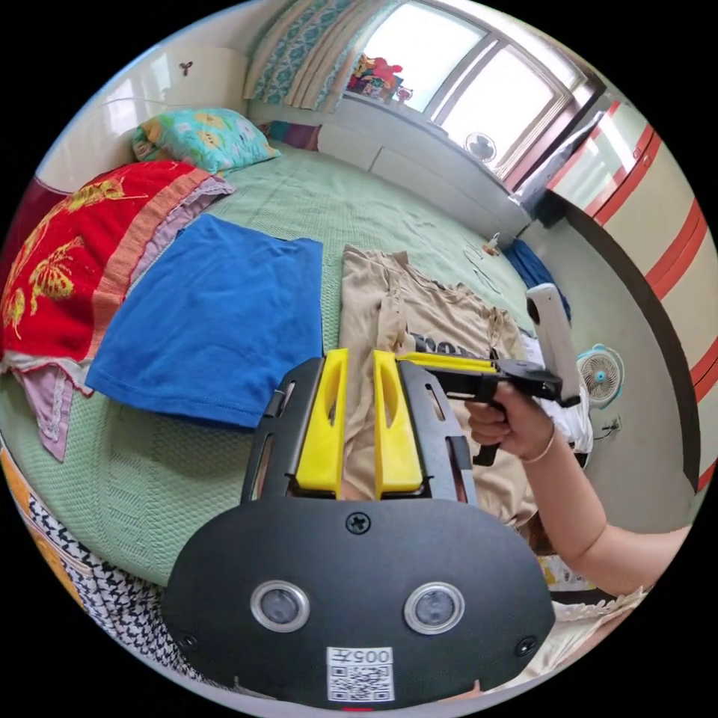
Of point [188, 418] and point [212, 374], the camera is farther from point [212, 374].
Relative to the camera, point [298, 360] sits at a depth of 31.9 centimeters.
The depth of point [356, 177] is 118.5 centimeters.
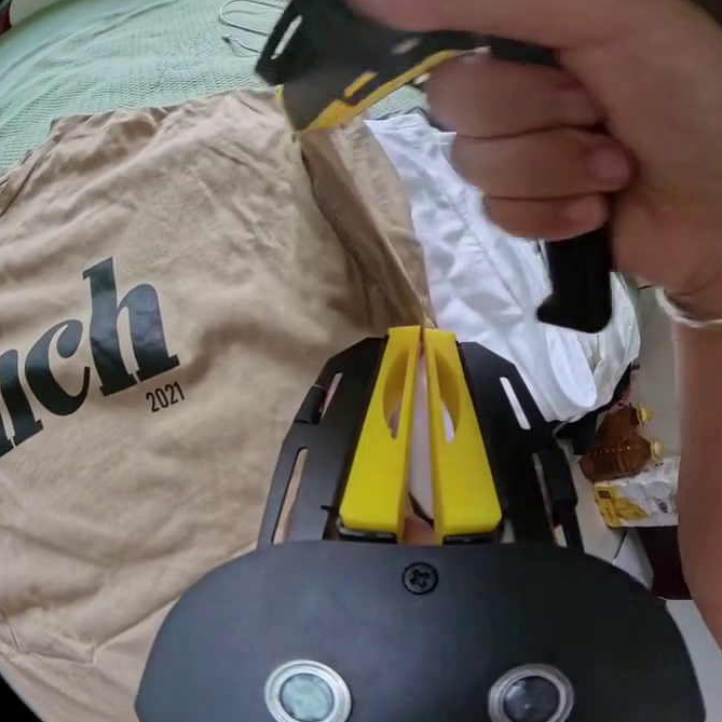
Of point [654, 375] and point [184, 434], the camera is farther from point [654, 375].
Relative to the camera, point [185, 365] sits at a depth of 23.9 centimeters.
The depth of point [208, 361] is 24.2 centimeters.
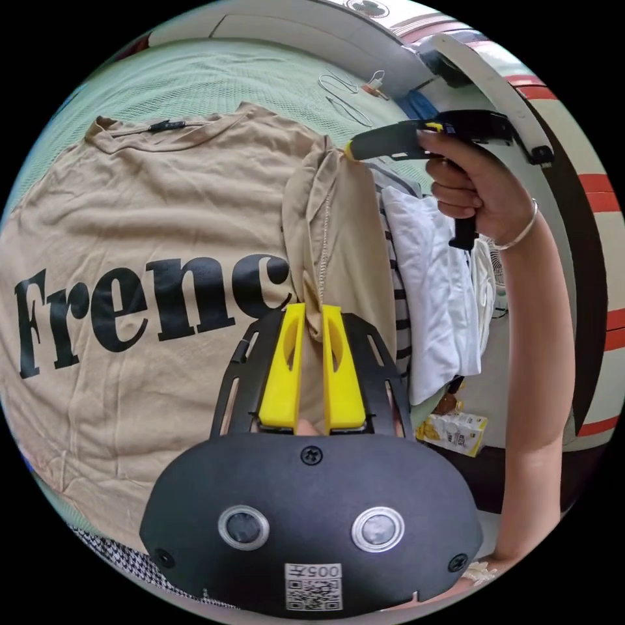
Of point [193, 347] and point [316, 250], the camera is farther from point [316, 250].
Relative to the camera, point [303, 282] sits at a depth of 25.3 centimeters.
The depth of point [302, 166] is 25.8 centimeters.
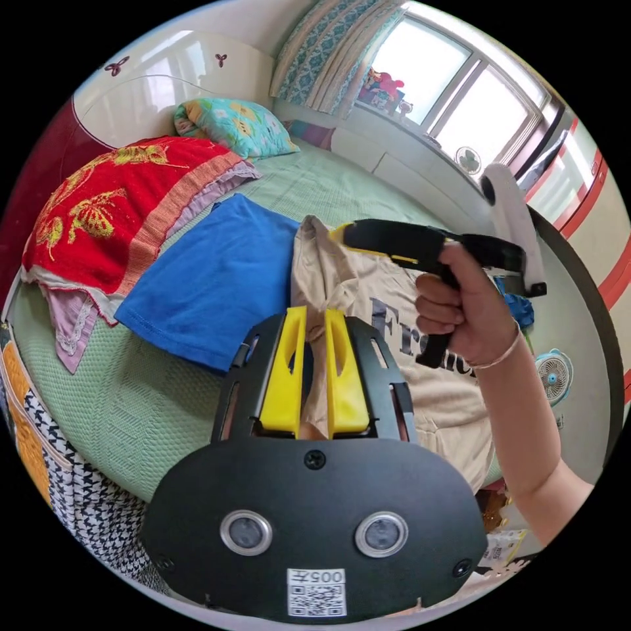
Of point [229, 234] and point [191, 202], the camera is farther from point [191, 202].
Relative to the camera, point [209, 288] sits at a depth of 29.2 centimeters.
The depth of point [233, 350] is 25.7 centimeters.
